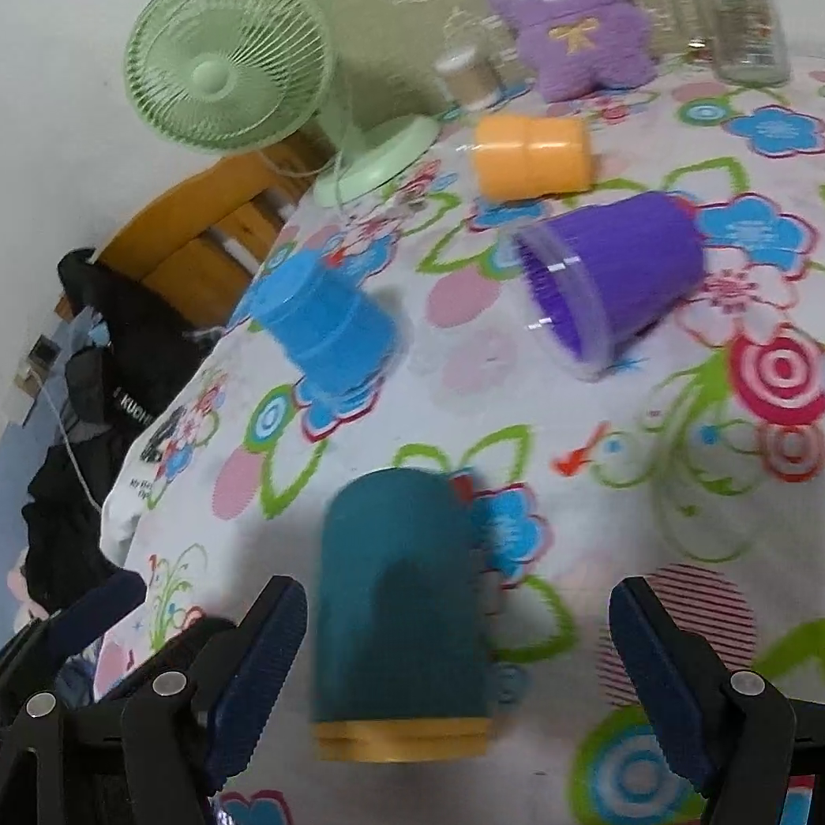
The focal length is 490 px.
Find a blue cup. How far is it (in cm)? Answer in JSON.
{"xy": [326, 324], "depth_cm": 25.6}
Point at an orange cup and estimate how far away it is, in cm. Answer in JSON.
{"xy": [523, 156], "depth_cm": 26.6}
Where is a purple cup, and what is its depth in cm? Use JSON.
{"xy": [602, 271], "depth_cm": 17.1}
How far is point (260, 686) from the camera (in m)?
0.082
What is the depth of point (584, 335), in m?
0.185
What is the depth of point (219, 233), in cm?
74.0
